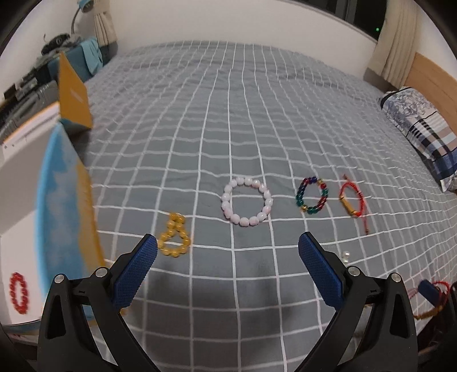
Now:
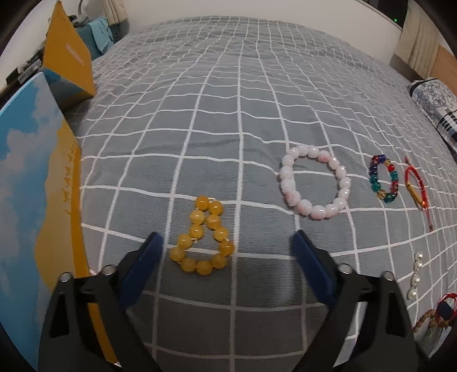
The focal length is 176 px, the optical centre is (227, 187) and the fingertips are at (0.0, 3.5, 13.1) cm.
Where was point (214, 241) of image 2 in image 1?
[180, 238]
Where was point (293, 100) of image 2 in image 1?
[245, 137]
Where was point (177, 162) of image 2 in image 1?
[159, 192]
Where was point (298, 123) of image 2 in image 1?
[242, 159]
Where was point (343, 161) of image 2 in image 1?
[272, 186]
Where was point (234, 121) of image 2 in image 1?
[196, 161]
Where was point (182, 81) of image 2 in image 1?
[162, 124]
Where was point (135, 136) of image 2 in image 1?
[131, 172]
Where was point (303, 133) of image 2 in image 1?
[245, 166]
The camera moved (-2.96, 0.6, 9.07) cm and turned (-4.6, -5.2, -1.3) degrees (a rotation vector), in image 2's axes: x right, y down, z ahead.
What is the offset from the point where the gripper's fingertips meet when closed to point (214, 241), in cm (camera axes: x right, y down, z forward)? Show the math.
In image 1: (180, 238)
Lens distortion: too large to triangulate
Estimated depth: about 11.1 cm
Right of the camera = (x - centre x) * depth / focal length = (214 - 227) * 11.1 / 176 = -0.8 cm
Down from the camera = (y - centre y) * depth / focal length = (241 - 187) * 11.1 / 176 = 3.4 cm
Offset = (right, down, depth) - fingertips = (-0.8, 3.4, 11.1) - (0.0, 3.5, 13.1) = (-0.8, -0.1, -2.0) cm
Between the fingers? yes
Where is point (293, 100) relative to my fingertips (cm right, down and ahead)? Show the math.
In image 1: (245, 137)
Lens distortion: too large to triangulate
Estimated depth: about 20.9 cm
Right of the camera: about 9.2 cm
Down from the camera: about -12.1 cm
Offset = (right, down, depth) - fingertips = (9.2, -12.1, 20.9) - (0.0, 3.5, 13.1) = (9.2, -15.6, 7.8) cm
Between the fingers? no
